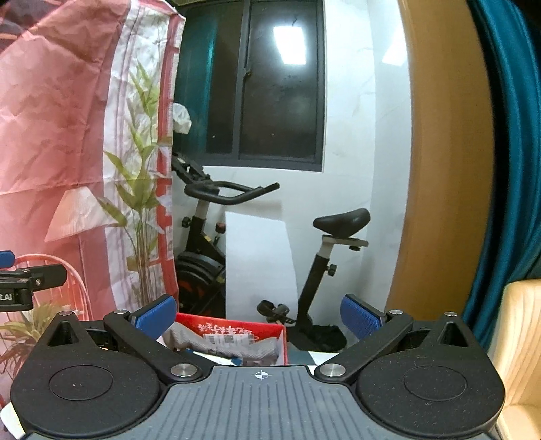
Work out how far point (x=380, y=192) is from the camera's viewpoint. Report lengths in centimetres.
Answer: about 105.1cm
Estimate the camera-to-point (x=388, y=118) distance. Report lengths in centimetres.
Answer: about 90.3cm
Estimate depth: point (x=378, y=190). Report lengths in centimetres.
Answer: about 109.6cm
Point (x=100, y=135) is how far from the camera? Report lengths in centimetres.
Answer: about 57.3cm
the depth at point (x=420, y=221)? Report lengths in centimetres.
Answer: about 64.1cm
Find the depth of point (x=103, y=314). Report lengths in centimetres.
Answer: about 67.1cm
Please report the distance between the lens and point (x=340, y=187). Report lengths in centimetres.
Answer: about 124.9cm
